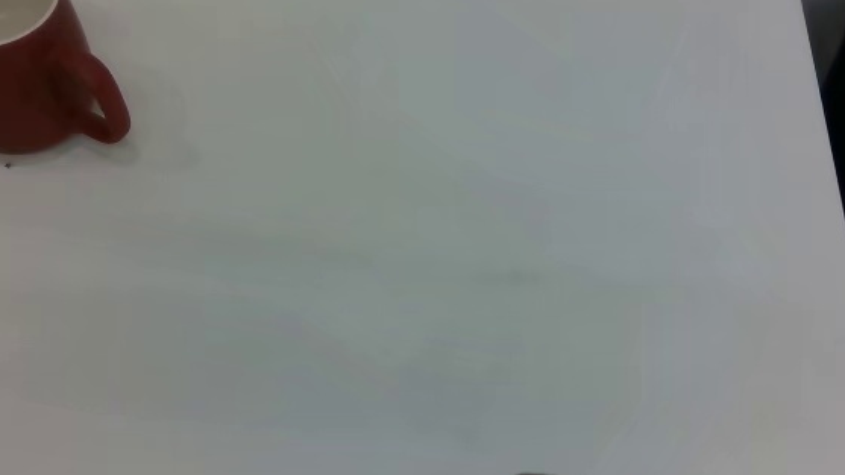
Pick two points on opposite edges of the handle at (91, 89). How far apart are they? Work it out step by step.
True span ≈ 5.5 cm
Edge pixels: (78, 50), (109, 143)
Span in pixels = √((109 − 78)² + (143 − 50)²) = 98 px
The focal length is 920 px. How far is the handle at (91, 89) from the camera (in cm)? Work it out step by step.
Depth = focal length × true span ÷ span in pixels = 920 × 5.5 ÷ 98 = 51.6 cm
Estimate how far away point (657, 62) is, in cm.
62.8
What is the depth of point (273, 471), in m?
0.471
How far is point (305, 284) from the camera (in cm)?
52.6
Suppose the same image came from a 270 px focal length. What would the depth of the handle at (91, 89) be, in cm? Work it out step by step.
Depth = focal length × true span ÷ span in pixels = 270 × 5.5 ÷ 98 = 15.2 cm
